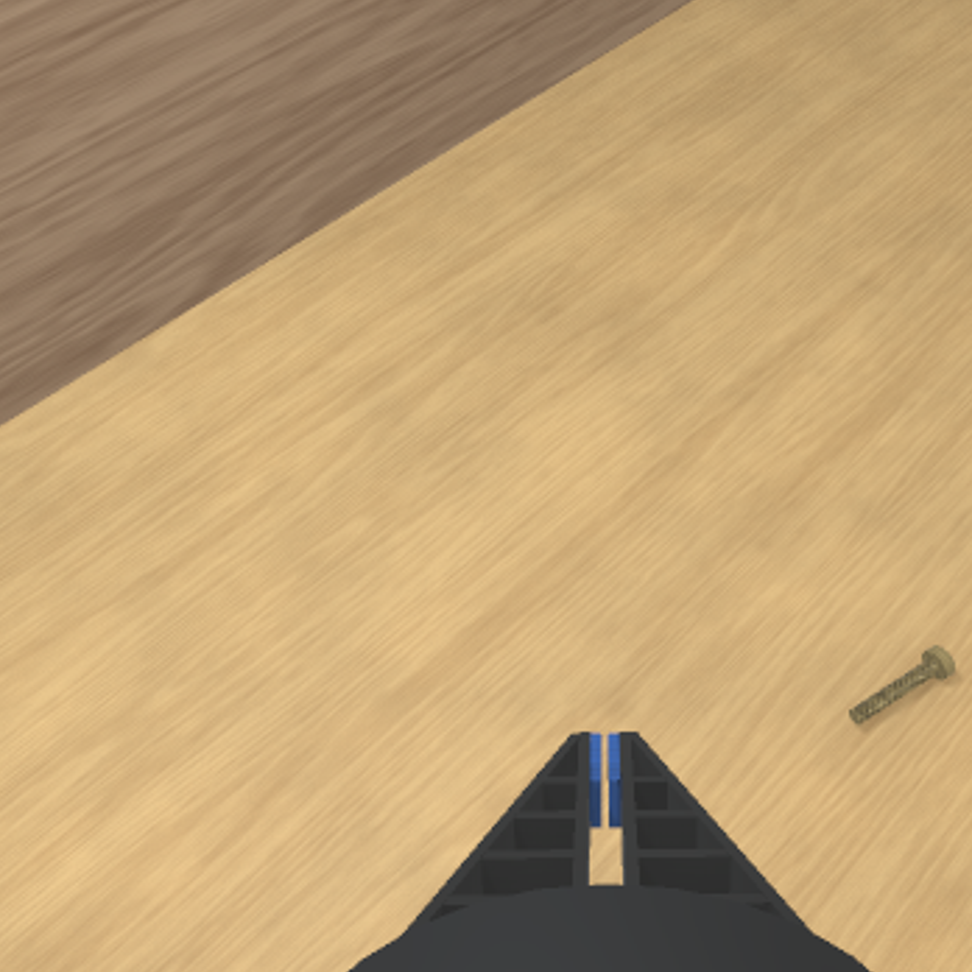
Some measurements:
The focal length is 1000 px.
the spot at pixel column 325, row 828 vs the spot at pixel column 479, row 208 closer to fingers = spot at pixel column 325, row 828
the bolt at column 903, row 685 horizontal offset from tool tip (centimeters; use signs: + is right) = +8
TCP to the bolt at column 903, row 685 along tool axis (centimeters) = 9
